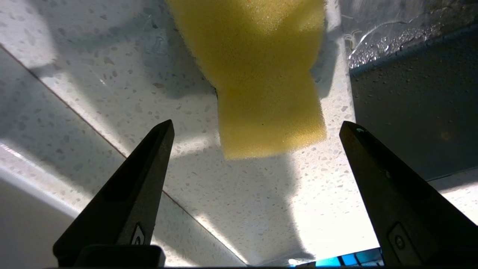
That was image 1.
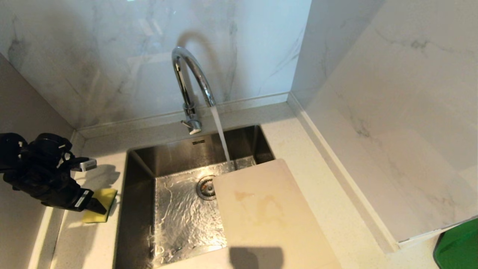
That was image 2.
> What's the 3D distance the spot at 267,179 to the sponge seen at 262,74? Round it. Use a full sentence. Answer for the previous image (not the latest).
The Euclidean distance from the spot at 267,179 to the sponge seen at 262,74 measures 4 in.
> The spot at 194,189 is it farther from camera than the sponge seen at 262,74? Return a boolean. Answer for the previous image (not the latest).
true
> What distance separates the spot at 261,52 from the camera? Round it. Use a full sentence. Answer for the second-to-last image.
The photo places the spot at 261,52 at a depth of 4 in.
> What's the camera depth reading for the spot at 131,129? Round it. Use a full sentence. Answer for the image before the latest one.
The spot at 131,129 has a depth from the camera of 6 in.
